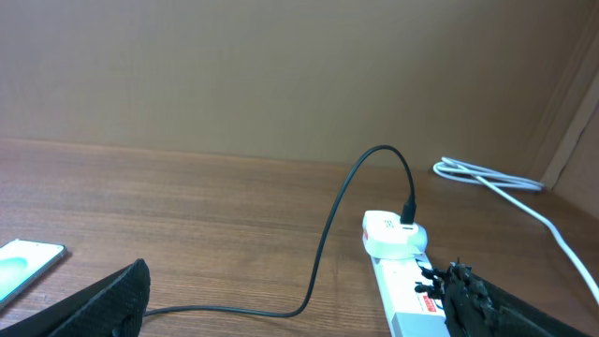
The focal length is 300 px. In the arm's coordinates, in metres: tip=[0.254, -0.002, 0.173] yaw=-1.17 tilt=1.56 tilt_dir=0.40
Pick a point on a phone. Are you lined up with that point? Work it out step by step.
Phone: at (28, 256)
Going straight down, the gripper lands: below the image
Offset right in the image: about -0.272 m
Offset up in the image: about 0.176 m
Image right, in the arm's axes = (cos(yaw), sin(yaw)) = (cos(-1.17), sin(-1.17)) = (0.390, -0.921)
Image up, in the arm's axes = (-sin(yaw), cos(yaw)) = (0.921, 0.390)
Move = offset right * image right + offset up * image up = -0.272 * (0.390, -0.921) + 0.176 * (0.921, 0.390) = (0.056, 0.319) m
Target = tip + move = (0.254, -0.002) + (0.056, 0.319) = (0.310, 0.317) m
Length of the move = sqrt(0.056^2 + 0.319^2) = 0.324 m
Lined up (within 0.02 m)? 0.324 >= 0.02, so no
